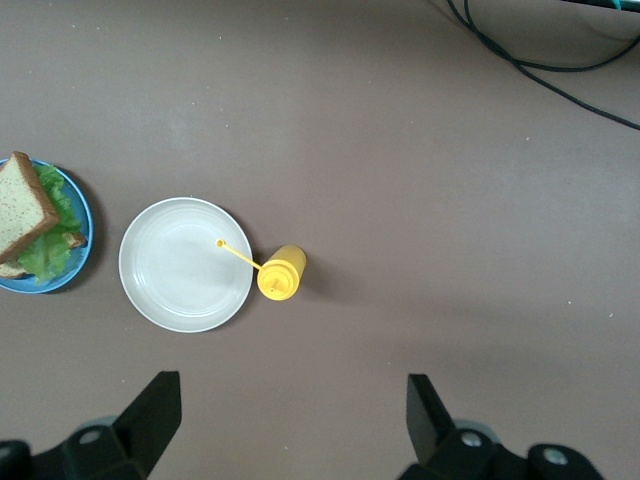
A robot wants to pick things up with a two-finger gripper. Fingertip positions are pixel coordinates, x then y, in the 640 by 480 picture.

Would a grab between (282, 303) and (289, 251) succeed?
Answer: Yes

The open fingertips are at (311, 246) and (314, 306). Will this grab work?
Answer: No

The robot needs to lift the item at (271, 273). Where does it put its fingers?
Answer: [[257, 260], [303, 293]]

